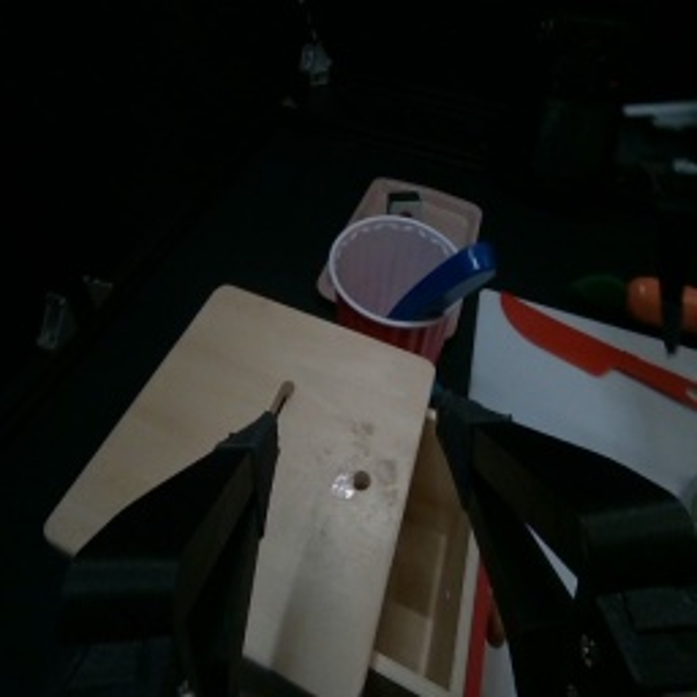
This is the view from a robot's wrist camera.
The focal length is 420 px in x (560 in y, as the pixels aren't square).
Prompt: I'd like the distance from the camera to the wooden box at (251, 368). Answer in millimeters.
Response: Its depth is about 213 mm.

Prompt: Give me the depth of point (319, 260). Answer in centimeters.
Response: Roughly 42.8 cm.

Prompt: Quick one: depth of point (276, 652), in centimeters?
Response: Its depth is about 14.4 cm.

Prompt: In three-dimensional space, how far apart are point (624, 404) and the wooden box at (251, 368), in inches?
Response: Looks like 11.7 in.

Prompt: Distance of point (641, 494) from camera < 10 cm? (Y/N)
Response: Y

